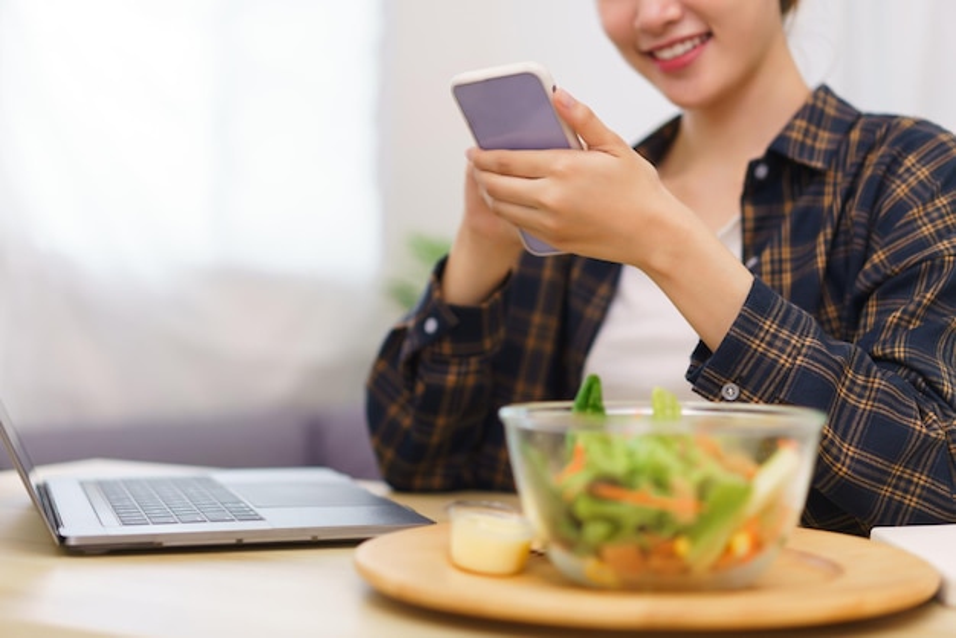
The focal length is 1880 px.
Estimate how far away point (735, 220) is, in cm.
183.7
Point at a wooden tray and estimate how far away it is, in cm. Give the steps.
Pixel: (556, 602)
Opposite edges: (359, 570), (936, 588)
Size in pixels = √((936 - 359)² + (588 - 570)²) = 577 px
Physical size ≈ 32.5 cm
Depth = focal length · physical size / size in pixels = 1880 · 32.5 / 577 = 105.9 cm
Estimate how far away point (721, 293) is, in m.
1.356
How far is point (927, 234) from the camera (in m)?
1.588
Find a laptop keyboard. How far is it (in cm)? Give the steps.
Pixel: (173, 501)
Opposite edges: (103, 495), (261, 516)
Size in pixels = √((261 - 103)² + (516 - 495)²) = 159 px
Physical size ≈ 12.4 cm
Depth = focal length · physical size / size in pixels = 1880 · 12.4 / 159 = 146.6 cm
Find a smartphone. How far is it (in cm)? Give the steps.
Pixel: (513, 116)
Opposite edges: (492, 67), (559, 252)
Size in pixels = √((559 - 492)² + (252 - 67)²) = 197 px
Physical size ≈ 14.4 cm
Depth = focal length · physical size / size in pixels = 1880 · 14.4 / 197 = 137.4 cm
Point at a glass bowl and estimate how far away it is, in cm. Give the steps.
Pixel: (662, 490)
Opposite edges: (518, 487), (805, 490)
Size in pixels = √((805 - 518)² + (490 - 487)²) = 287 px
Physical size ≈ 15.5 cm
Depth = focal length · physical size / size in pixels = 1880 · 15.5 / 287 = 101.5 cm
